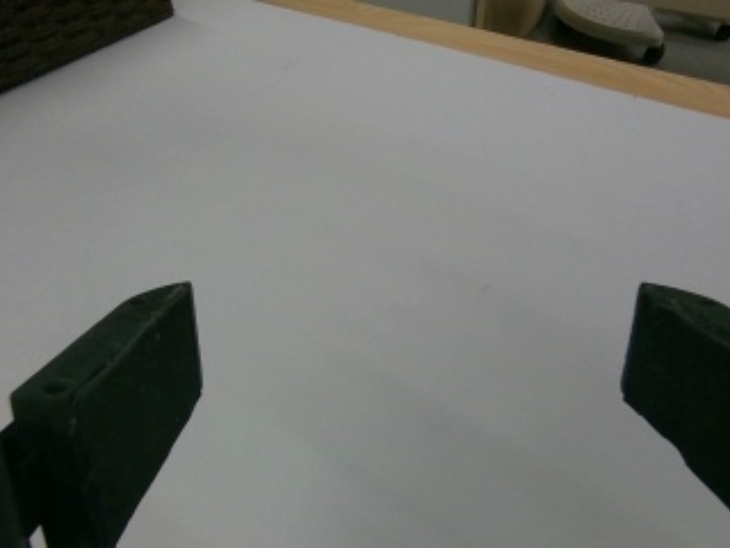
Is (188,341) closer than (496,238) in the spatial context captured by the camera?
Yes

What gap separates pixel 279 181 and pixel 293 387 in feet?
0.453

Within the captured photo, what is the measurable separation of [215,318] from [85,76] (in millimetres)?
290

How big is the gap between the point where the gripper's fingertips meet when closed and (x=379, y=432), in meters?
0.093

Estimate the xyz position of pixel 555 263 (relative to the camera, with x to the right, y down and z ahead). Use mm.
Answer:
(94, -5, 244)

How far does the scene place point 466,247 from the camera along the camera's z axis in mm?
253

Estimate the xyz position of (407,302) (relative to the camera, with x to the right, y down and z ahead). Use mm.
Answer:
(20, 13, 231)

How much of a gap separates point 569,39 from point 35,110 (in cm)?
178.2

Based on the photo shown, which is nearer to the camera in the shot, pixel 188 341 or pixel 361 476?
pixel 188 341

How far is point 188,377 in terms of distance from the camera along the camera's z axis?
89 mm

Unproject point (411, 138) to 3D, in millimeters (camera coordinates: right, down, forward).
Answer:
(30, -88, 321)

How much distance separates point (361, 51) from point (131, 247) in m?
0.256

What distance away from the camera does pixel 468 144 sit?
314 millimetres

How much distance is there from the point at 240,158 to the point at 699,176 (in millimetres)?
274

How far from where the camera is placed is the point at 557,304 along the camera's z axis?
8.97 inches

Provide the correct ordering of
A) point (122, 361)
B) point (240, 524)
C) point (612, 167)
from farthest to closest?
point (612, 167) > point (240, 524) > point (122, 361)

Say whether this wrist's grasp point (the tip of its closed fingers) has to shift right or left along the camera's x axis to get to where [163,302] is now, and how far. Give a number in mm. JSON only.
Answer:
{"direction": "left", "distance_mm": 44}

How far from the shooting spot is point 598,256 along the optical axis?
0.809 feet

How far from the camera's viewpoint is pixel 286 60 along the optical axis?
1.315 feet

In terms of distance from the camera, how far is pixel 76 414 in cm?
6.1

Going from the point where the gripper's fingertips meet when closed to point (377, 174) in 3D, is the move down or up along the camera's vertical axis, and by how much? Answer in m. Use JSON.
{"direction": "up", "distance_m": 0.068}

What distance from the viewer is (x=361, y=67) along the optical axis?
38.8cm

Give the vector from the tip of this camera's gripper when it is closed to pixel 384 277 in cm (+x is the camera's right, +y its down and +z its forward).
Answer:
(0.0, -0.7, 12.9)

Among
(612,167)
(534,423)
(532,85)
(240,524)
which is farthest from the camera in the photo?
(532,85)

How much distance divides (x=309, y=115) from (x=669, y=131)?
237 mm

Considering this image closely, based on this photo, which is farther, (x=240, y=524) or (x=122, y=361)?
(x=240, y=524)

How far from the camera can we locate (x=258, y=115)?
0.347 metres
